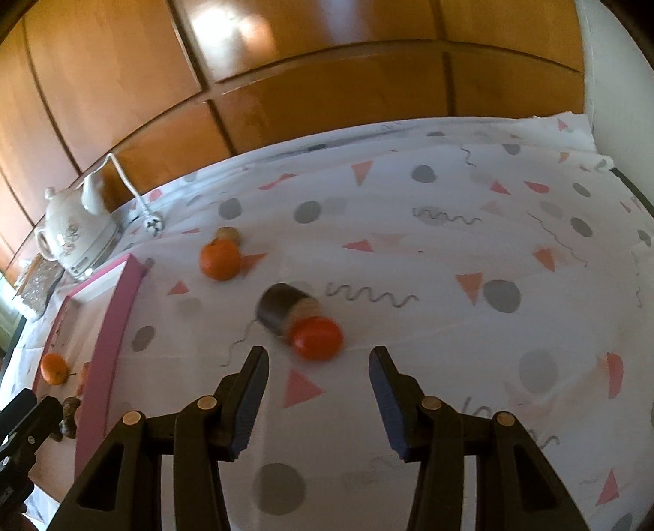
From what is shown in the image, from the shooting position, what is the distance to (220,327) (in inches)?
7.57

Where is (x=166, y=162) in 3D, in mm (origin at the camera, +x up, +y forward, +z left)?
(200, 406, 299)

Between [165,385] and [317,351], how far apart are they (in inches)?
4.99

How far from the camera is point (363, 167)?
0.917 feet

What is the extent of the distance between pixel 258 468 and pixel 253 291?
0.458 ft

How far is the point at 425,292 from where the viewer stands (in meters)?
0.18

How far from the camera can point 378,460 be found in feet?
0.35

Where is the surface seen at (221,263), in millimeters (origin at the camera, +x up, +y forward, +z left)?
(2, 216, 91)

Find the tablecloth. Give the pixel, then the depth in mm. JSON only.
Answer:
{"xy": [453, 257], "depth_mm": 194}

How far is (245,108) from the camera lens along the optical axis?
360mm

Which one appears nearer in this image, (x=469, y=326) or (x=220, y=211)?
(x=469, y=326)

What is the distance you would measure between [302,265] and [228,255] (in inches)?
2.60

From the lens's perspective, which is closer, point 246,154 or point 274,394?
point 274,394

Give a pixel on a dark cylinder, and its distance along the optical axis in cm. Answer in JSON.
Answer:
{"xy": [280, 310], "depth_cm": 15.8}

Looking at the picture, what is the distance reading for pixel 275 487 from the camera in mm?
103

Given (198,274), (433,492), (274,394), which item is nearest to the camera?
(433,492)

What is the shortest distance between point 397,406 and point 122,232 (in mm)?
565

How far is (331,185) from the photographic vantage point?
287 millimetres

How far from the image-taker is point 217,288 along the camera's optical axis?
22.5 cm

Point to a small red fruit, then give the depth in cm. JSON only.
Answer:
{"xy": [317, 337], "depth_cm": 14.9}
